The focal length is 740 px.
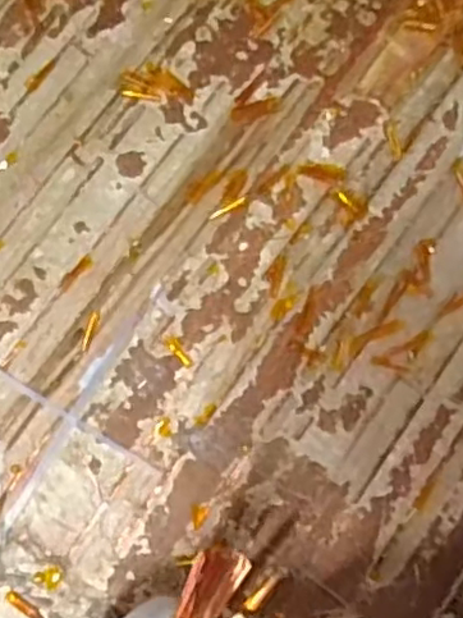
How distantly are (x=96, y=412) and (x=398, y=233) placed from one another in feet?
0.684

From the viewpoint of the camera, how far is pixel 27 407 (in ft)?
1.396

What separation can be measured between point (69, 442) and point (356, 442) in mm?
164

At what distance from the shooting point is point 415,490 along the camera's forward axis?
0.434 m

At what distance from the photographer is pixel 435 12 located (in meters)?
0.474

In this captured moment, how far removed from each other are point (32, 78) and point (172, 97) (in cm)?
8.8

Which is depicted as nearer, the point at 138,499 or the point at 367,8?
the point at 138,499

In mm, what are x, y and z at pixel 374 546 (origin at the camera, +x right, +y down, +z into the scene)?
(80, 133, 428)

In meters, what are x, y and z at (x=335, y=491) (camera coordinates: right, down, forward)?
(0.059, 0.103, 0.430)

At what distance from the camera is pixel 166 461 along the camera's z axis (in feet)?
1.397

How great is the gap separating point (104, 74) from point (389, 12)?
186 millimetres

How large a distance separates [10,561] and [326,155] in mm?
299

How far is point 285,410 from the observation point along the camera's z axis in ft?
1.427

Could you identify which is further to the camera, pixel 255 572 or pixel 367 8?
pixel 367 8

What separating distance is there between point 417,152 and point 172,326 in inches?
7.30

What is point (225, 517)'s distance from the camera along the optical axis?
42.4 cm

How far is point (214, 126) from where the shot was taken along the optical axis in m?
0.454

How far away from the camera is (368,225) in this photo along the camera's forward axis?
0.452 m

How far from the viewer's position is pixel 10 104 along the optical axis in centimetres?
44.7

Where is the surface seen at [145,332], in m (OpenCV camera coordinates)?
(-0.051, 0.013, 0.434)
